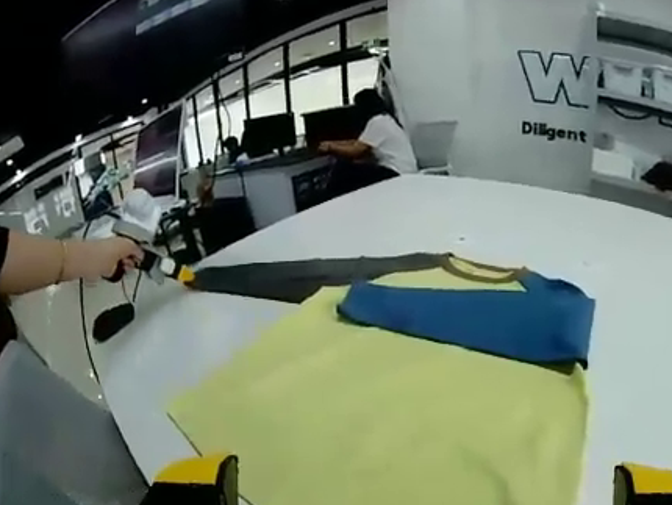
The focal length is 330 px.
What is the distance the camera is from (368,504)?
0.175 metres

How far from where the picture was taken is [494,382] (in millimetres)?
246

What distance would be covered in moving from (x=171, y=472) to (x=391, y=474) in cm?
17.1

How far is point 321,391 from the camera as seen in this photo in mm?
291

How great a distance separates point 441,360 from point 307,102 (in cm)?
419.2

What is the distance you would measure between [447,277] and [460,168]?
2322 millimetres

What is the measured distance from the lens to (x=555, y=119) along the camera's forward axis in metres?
1.947

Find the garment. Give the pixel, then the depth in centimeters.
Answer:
[414,424], 22.9 centimeters

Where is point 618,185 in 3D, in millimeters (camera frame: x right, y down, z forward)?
(1539, -479, 1344)

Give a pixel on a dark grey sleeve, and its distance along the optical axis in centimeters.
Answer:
(305,275), 55.7 centimeters

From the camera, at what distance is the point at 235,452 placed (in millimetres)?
241

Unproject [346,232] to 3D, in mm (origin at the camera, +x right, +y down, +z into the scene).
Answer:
(22, -46, 750)

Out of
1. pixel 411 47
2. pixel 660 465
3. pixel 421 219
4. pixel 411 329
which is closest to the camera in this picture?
pixel 660 465

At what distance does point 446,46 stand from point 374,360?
2.718m

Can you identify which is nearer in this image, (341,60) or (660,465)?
(660,465)

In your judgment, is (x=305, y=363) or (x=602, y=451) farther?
(x=305, y=363)

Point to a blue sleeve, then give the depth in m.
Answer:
[469,315], 0.347 m

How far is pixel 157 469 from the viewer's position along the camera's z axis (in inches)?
9.12

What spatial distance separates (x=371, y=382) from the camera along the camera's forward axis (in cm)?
28.6

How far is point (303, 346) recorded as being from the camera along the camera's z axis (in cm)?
36.2

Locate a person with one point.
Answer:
(386, 135)
